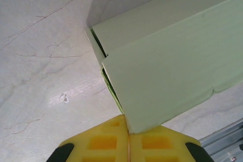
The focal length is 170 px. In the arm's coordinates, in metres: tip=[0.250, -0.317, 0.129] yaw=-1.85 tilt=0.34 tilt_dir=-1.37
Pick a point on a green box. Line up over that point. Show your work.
Green box: at (187, 58)
Spot straight below the gripper: (98, 63)
Gap right in the picture ≈ 0.029 m
Gap up in the picture ≈ 0.035 m
Picture right, in the arm's axes = (cos(yaw), sin(yaw)) = (cos(-1.85), sin(-1.85)) = (-0.276, -0.961)
Picture up, in the arm's axes = (-sin(yaw), cos(yaw)) = (0.961, -0.276)
Move = gap right × picture right + gap up × picture up = 0.029 × (-0.276, -0.961) + 0.035 × (0.961, -0.276) = (0.026, -0.038) m
New position = tip + move = (0.250, -0.317) + (0.026, -0.038) = (0.276, -0.355) m
Distance to move = √(0.026² + (-0.038)²) = 0.046 m
Lined up to begin with (within 0.02 m)? 0.046 ≥ 0.02, so no
